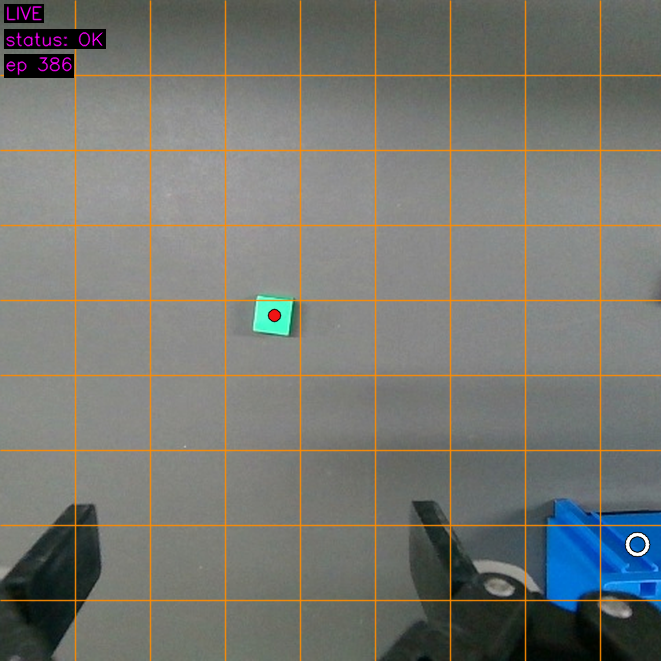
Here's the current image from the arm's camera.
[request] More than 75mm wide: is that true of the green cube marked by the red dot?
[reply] No.
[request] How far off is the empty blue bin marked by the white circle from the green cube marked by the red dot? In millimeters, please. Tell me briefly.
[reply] Just about 415mm.
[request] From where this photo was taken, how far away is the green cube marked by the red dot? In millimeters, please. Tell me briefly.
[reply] Maybe 528mm.
